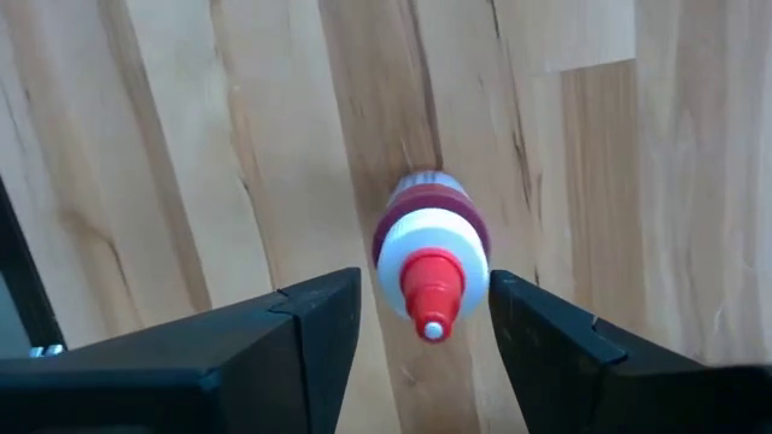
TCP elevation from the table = 83 mm
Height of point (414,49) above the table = 0 mm
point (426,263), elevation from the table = 98 mm
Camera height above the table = 185 mm
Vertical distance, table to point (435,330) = 113 mm
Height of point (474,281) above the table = 94 mm
